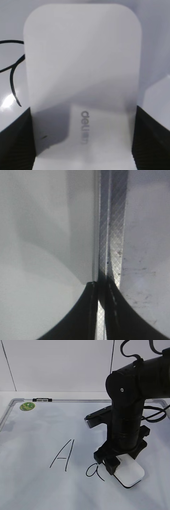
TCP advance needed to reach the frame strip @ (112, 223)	0.6 cm
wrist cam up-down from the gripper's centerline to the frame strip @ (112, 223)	up by 4.9 cm
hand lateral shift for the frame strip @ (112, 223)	right by 0.7 cm
